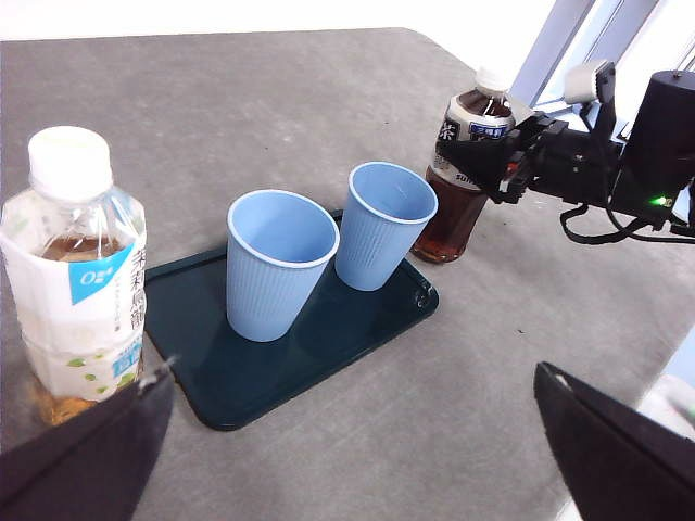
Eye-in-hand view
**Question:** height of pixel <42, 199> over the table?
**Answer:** around 191 millimetres

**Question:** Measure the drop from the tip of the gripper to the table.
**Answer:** around 254 millimetres

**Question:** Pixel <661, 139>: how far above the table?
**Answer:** around 238 millimetres

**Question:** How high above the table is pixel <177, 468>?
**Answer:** around 0 millimetres

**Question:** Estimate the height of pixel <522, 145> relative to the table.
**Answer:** around 169 millimetres

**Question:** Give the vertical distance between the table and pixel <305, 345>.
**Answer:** around 0 millimetres

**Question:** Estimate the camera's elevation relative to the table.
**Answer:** around 356 millimetres

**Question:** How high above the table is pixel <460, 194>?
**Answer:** around 94 millimetres

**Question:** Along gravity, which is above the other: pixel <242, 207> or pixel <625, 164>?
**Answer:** pixel <625, 164>

